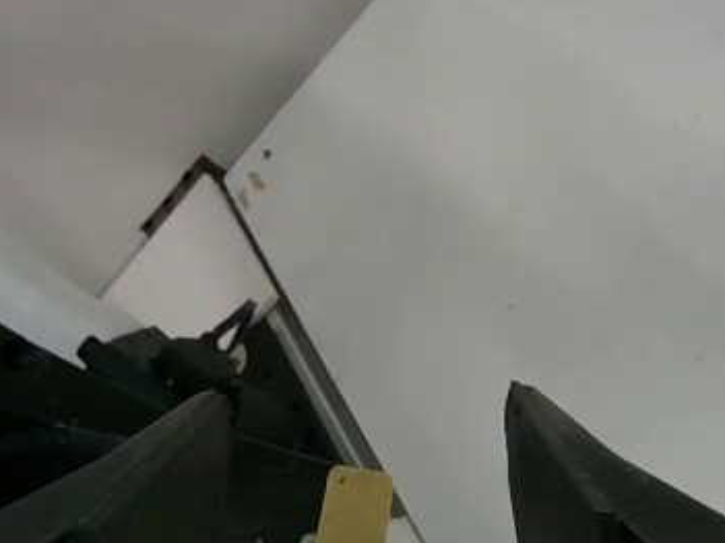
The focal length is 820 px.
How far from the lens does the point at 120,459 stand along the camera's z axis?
0.107 meters

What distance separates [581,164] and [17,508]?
408 mm

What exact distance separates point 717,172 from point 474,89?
0.194 metres

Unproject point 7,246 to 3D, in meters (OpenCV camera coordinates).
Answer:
(-0.187, -0.013, 0.438)

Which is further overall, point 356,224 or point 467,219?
point 356,224

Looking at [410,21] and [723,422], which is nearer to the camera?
[723,422]

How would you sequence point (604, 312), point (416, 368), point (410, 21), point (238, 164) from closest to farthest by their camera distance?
point (604, 312)
point (416, 368)
point (410, 21)
point (238, 164)

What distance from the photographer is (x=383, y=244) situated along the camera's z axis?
1.776ft

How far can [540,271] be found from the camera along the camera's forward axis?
44.5 centimetres

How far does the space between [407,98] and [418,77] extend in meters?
0.017

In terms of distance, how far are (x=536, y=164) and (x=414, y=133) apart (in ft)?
0.378

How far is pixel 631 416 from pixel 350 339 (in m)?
0.202

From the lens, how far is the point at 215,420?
13.3cm

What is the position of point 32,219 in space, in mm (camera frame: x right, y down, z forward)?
(-286, -44, 719)

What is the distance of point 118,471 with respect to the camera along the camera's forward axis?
0.102 metres

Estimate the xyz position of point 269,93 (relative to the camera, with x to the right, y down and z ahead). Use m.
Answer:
(-0.081, -0.156, 0.731)

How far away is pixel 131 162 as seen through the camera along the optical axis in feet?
2.363

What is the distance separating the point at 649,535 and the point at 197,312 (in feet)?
1.958

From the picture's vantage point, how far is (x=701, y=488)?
337 mm

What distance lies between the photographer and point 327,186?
61.0 cm

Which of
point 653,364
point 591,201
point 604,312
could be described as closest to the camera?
point 653,364

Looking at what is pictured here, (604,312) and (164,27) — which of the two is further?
(164,27)

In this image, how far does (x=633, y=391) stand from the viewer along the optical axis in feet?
1.239
